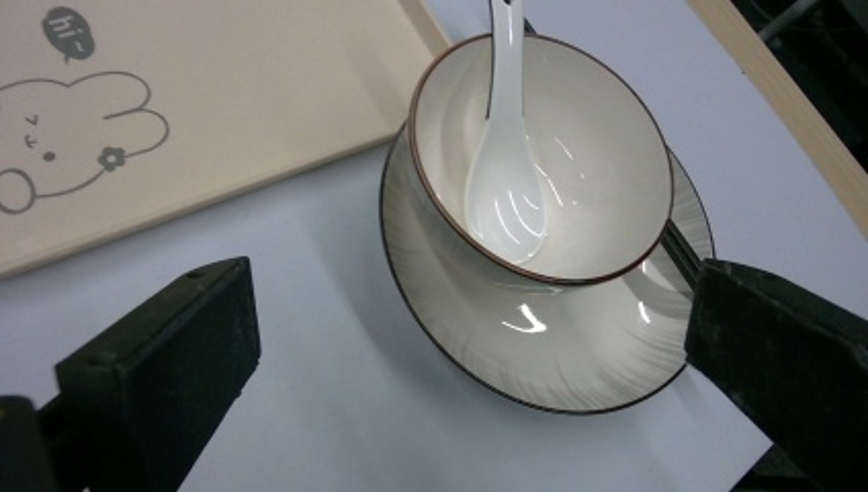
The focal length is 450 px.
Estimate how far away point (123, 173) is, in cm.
20.1
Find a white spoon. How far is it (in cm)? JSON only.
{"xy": [504, 210], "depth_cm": 21.1}
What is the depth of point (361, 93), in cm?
24.6
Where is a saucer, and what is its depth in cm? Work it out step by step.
Pixel: (574, 347)
Edge pixels: (384, 232), (683, 366)
Apparent size = √((683 − 384)² + (366 − 232)²) = 328 px
Physical size ≈ 15.5 cm
Depth = focal length × physical size / apparent size = 450 × 15.5 / 328 = 21.3 cm
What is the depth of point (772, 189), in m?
0.310
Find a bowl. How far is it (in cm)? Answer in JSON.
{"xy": [598, 146], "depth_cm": 21.7}
